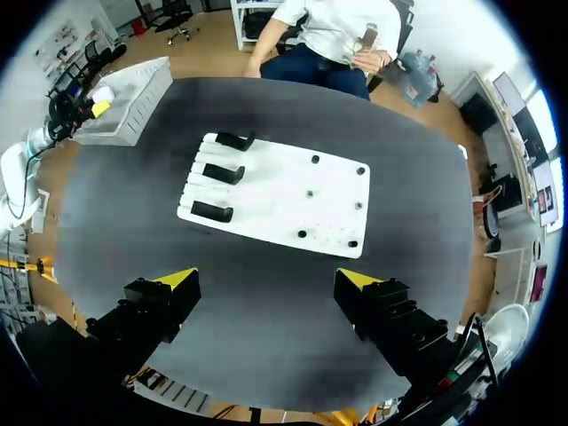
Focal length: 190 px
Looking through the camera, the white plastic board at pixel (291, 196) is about 28.1cm away.
